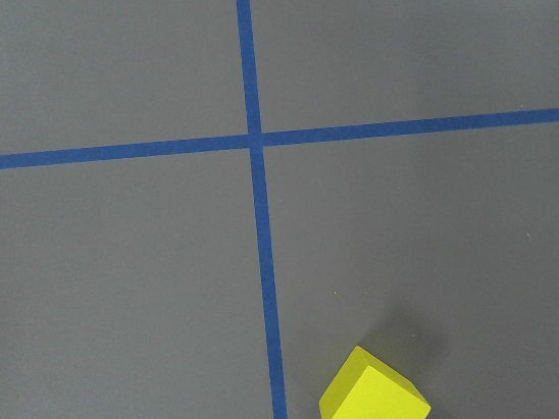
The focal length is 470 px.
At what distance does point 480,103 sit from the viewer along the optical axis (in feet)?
1.134

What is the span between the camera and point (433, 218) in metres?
0.344

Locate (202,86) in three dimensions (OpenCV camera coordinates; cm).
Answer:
(-5.6, -9.0, 34.7)

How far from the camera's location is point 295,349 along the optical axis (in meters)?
0.343

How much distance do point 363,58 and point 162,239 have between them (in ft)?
0.646

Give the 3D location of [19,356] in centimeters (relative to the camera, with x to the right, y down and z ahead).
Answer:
(-18.7, 10.6, 34.5)

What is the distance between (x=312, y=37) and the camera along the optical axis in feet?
1.138

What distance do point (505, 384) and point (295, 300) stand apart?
16.7 cm

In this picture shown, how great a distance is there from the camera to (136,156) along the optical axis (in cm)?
34.6

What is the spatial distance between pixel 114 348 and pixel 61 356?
39 mm

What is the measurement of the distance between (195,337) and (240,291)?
0.047m

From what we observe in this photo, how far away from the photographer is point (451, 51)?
0.346m

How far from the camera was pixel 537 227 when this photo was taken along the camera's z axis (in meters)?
0.344

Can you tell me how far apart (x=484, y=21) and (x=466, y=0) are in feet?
0.067

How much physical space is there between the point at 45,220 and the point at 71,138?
0.205 ft

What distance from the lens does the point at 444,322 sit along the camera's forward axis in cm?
34.3

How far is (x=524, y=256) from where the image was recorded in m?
0.343

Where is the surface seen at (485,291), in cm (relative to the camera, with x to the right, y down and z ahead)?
(15.1, 6.0, 34.3)
